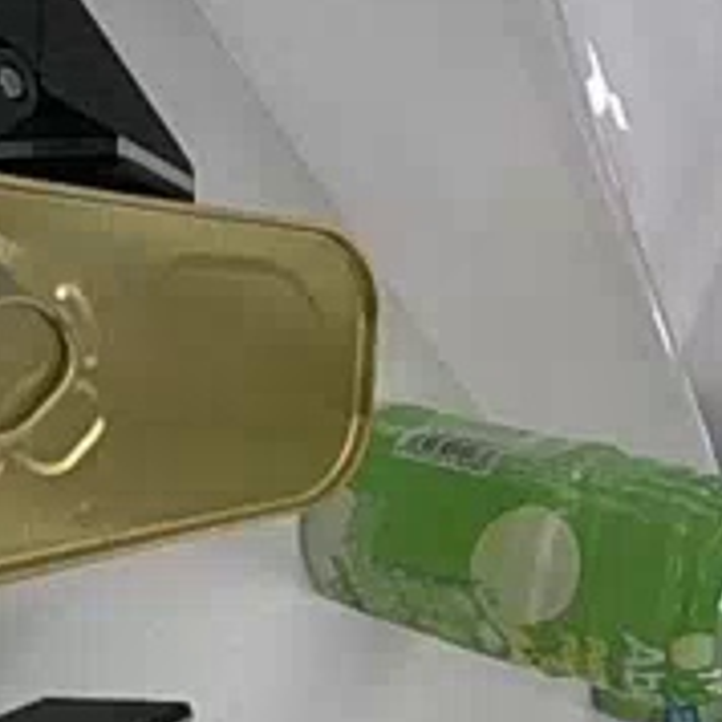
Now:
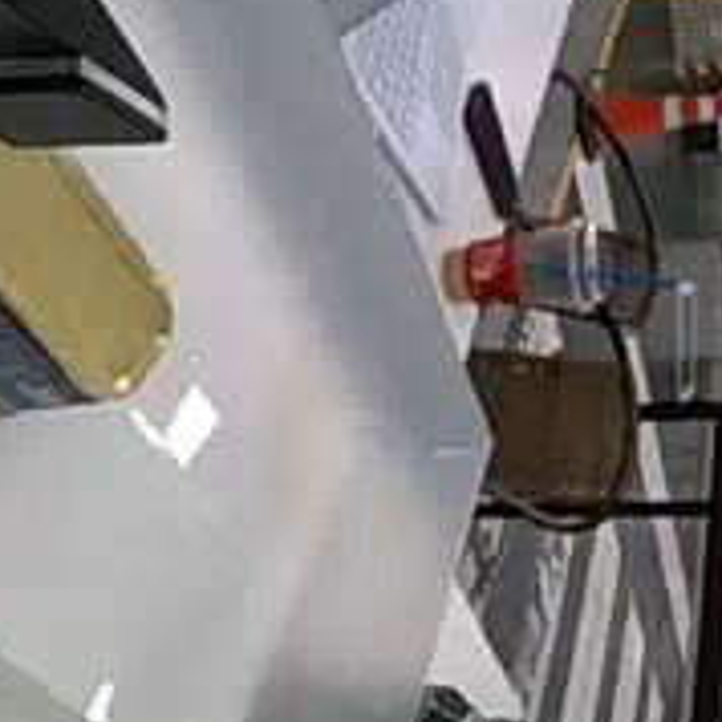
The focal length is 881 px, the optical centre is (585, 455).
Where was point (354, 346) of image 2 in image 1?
out of view
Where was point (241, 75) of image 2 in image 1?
out of view
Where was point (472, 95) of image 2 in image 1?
out of view
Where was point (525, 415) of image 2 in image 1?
out of view
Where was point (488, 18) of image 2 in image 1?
out of view
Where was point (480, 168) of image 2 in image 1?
out of view
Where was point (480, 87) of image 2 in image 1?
out of view
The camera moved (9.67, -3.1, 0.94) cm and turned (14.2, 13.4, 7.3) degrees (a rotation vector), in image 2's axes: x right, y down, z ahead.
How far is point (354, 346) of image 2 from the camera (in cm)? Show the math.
Match in image 1: out of view, so can't triangulate
Depth ~ 49.1 cm
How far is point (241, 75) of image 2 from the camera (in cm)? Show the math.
Match in image 1: out of view, so can't triangulate
Depth ~ 38.7 cm
